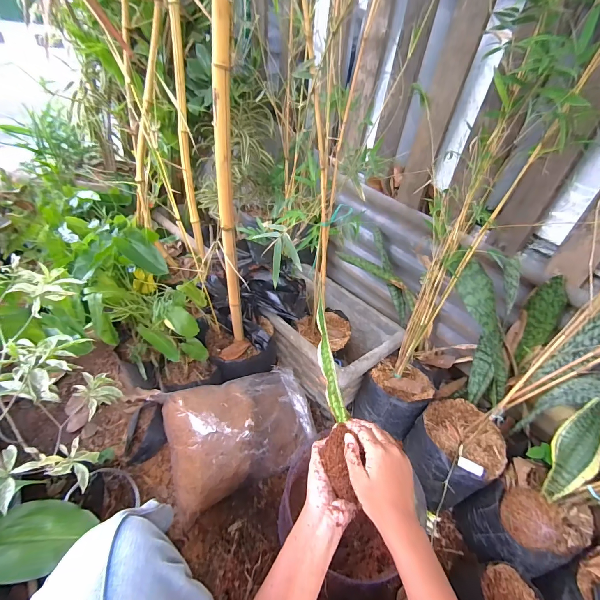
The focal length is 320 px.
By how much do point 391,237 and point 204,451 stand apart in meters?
0.80

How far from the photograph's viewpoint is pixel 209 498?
0.68 m

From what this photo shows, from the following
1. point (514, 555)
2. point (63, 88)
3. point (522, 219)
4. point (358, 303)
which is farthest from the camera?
point (63, 88)

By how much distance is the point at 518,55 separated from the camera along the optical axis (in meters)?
0.54

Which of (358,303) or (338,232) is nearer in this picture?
(338,232)

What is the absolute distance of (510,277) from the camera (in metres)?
0.69

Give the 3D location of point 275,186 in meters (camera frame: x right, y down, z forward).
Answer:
(-0.083, -0.386, 1.118)

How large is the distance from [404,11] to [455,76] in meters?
0.22

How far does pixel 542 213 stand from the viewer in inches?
27.01

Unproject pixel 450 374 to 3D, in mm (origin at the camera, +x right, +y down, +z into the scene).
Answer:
(521, 260, 1102)

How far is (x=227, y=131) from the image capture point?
0.52 meters

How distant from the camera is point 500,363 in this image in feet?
2.48

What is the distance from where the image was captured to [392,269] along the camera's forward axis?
103.5 centimetres

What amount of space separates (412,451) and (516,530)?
235 mm

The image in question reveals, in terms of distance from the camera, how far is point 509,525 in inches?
23.09

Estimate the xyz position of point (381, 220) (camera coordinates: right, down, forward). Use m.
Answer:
(0.255, -0.246, 1.013)

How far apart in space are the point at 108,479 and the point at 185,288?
48.4cm

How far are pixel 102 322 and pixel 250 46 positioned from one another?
3.403 ft

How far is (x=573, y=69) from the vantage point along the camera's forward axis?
484 millimetres

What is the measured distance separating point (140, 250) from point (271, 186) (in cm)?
58.0

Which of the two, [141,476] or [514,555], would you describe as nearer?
[514,555]

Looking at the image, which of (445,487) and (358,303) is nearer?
(445,487)

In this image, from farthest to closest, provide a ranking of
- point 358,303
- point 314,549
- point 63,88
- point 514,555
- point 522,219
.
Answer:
point 63,88, point 358,303, point 522,219, point 514,555, point 314,549
